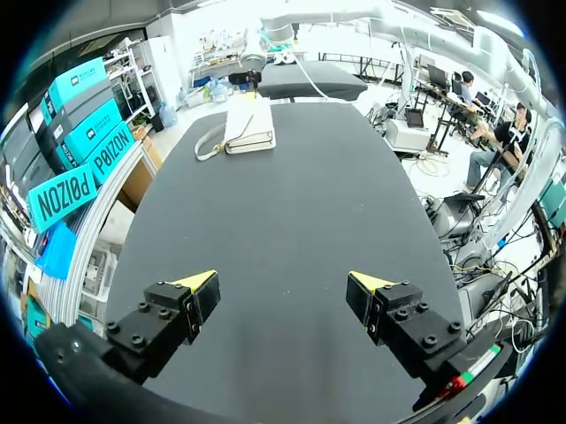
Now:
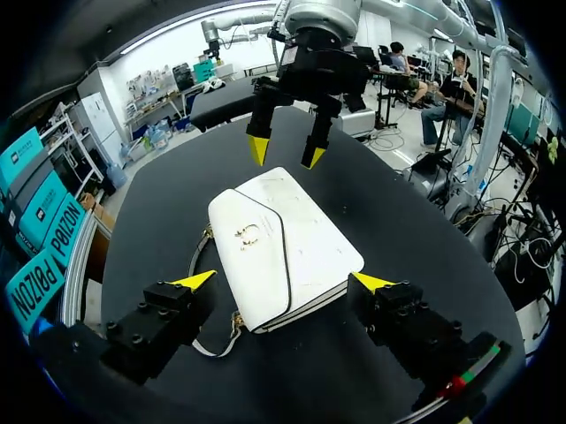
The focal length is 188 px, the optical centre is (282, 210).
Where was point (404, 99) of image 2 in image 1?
[463, 132]
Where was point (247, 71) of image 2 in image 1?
[321, 54]
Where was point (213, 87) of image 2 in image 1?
[284, 62]
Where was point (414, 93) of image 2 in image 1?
[474, 129]
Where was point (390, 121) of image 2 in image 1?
[442, 148]
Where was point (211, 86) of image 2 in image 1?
[283, 60]
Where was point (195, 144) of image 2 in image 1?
hidden
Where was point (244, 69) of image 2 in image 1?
[319, 51]
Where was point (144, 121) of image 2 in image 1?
[208, 73]
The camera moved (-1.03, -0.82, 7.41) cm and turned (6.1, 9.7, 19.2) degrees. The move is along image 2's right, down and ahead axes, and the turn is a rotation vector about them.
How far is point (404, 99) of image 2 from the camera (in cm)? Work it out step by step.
Same point in image 1: (463, 132)
Lens distortion: too large to triangulate
Estimated depth: about 251.9 cm
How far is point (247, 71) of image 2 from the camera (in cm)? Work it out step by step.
Same point in image 1: (321, 54)
Lens distortion: too large to triangulate
Estimated depth: about 342.4 cm
